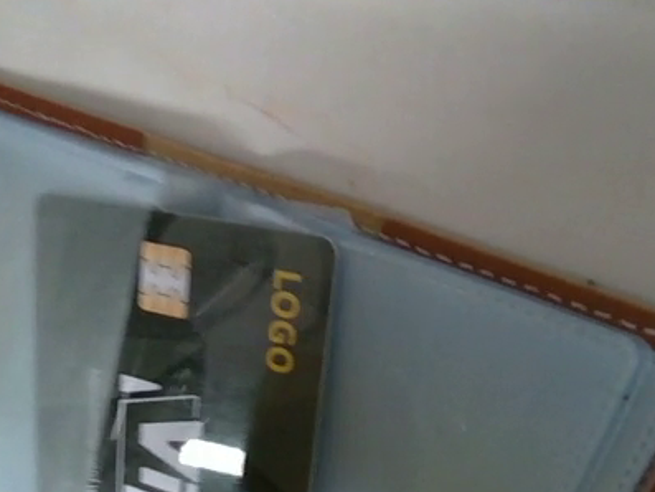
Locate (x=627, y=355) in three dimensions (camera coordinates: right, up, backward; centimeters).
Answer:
(3.9, -1.5, -8.9)

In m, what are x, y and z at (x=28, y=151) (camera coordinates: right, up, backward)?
(-0.058, 0.019, -0.121)

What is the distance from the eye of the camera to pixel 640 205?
8.8 cm

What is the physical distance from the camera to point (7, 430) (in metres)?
0.122

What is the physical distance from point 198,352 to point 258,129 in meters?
0.037

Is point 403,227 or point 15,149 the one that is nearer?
point 403,227

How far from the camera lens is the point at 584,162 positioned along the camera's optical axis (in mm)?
89

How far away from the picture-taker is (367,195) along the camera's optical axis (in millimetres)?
100

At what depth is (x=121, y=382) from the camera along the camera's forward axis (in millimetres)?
107

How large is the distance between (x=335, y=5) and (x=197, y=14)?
0.077ft

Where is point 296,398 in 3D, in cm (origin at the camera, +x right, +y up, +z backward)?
(-0.5, -2.3, -9.8)

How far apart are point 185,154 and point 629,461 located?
0.081 metres

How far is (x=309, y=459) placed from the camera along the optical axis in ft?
0.327

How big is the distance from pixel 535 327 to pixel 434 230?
0.064 ft

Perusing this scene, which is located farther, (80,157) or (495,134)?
(80,157)

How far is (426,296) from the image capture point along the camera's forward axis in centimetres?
9.8

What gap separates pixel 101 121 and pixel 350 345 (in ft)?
0.195

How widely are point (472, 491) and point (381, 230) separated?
4.2 cm

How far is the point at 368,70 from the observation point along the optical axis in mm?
97

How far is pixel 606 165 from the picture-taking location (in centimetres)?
8.9

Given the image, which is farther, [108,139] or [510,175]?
[108,139]
